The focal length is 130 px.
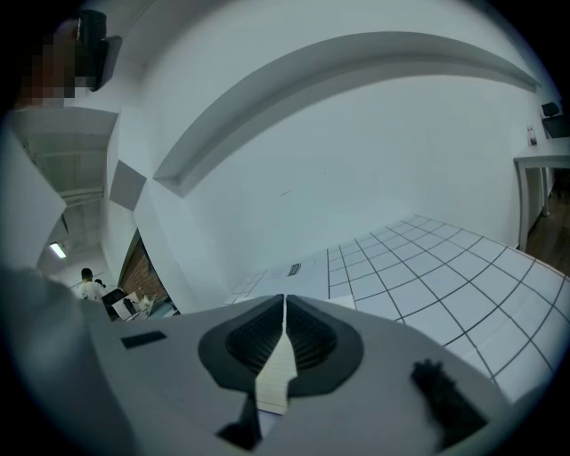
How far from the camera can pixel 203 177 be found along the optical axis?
611 millimetres

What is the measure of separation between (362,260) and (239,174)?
1.907ft

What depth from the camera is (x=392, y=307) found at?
0.549ft

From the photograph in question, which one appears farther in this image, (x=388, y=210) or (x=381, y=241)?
(x=388, y=210)

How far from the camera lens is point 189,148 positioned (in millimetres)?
515

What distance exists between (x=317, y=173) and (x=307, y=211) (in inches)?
6.02

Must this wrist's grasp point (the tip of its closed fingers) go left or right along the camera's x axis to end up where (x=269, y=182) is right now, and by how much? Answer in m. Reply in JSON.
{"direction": "left", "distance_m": 0.067}

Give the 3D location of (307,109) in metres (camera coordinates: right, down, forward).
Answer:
(0.081, -0.467, 0.427)

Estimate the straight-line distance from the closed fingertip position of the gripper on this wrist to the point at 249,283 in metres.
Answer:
0.49

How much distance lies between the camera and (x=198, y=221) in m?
0.69

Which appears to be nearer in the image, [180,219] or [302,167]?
[302,167]

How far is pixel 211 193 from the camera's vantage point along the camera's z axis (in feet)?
2.03

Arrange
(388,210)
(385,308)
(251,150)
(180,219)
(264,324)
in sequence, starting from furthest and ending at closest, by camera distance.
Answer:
(180,219) > (251,150) > (388,210) > (385,308) > (264,324)

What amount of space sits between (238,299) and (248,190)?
0.45 m

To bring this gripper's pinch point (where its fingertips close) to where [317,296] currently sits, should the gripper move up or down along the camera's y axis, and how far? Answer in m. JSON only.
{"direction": "down", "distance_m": 0.108}

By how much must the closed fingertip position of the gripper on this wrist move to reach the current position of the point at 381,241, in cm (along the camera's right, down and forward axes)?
(30.7, -1.0, 27.0)

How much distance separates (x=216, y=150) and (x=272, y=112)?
0.32 meters

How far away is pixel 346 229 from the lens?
50.5cm

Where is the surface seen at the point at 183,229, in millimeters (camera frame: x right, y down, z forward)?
(-569, 6, 627)

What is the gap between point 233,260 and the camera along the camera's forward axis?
68.0 cm

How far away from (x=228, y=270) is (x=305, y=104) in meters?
0.89

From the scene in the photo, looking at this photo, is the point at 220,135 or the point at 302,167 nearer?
the point at 302,167

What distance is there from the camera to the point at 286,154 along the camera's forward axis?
0.49 meters

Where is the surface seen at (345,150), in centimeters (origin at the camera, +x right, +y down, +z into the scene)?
(21.5, -29.0, 43.6)

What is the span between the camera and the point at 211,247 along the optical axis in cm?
70.1

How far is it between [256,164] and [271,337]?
0.58 meters

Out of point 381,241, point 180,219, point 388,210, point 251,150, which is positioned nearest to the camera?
point 381,241
